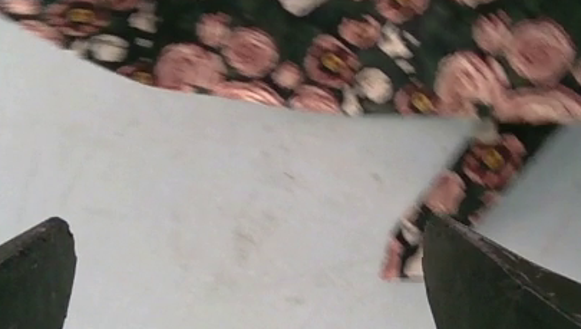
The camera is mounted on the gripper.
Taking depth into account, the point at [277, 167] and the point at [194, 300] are eight centimetres apart.
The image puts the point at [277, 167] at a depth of thirty centimetres.
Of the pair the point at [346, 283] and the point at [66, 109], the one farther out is the point at [66, 109].
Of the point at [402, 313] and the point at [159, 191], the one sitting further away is the point at [159, 191].
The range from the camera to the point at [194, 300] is thirty-one centimetres.
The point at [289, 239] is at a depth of thirty centimetres.
